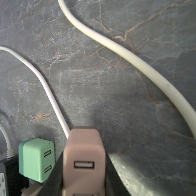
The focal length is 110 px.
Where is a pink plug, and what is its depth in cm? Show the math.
Pixel: (84, 163)
Opposite edges: (63, 162), (105, 162)
Apparent span = 105 - 63 = 42 px
Actual span ~ 2.5 cm
Depth = focal length * actual span / apparent span = 110 * 2.5 / 42 = 6.5 cm
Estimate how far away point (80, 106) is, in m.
0.132
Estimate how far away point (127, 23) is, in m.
0.107
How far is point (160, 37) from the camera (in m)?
0.092
